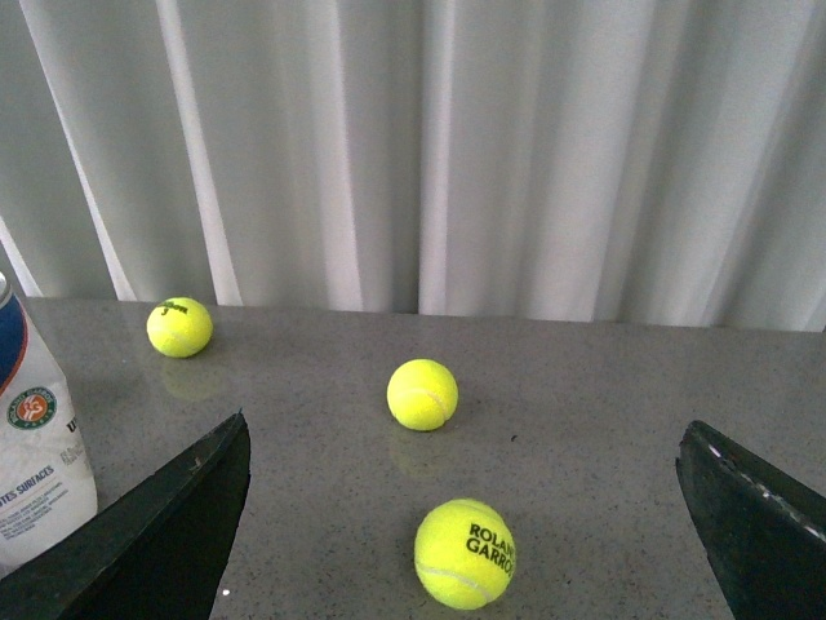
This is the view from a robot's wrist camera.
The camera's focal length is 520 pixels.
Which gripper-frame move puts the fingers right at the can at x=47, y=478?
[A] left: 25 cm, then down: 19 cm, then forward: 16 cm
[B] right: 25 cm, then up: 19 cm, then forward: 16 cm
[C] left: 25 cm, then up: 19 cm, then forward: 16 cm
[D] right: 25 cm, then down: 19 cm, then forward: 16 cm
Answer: A
